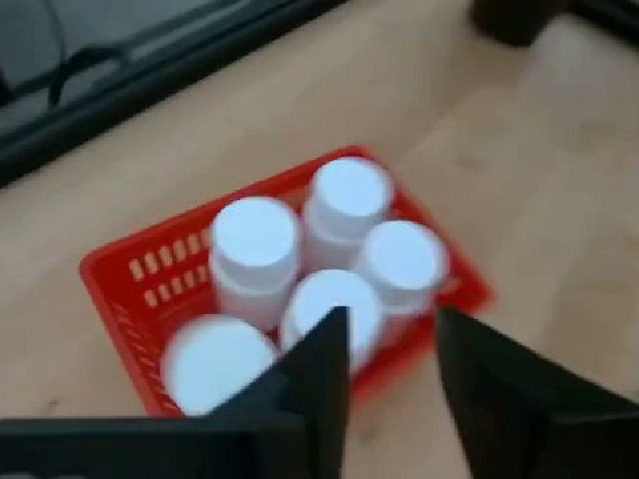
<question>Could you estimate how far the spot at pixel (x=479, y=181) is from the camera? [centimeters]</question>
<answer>31.5 cm</answer>
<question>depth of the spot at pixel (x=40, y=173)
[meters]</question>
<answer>0.269 m</answer>
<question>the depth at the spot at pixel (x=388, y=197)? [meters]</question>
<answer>0.198 m</answer>
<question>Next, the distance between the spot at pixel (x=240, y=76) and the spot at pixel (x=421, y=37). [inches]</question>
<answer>7.3 in</answer>
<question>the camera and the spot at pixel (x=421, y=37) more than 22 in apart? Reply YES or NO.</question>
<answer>NO</answer>
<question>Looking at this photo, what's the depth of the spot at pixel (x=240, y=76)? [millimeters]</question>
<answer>341 mm</answer>
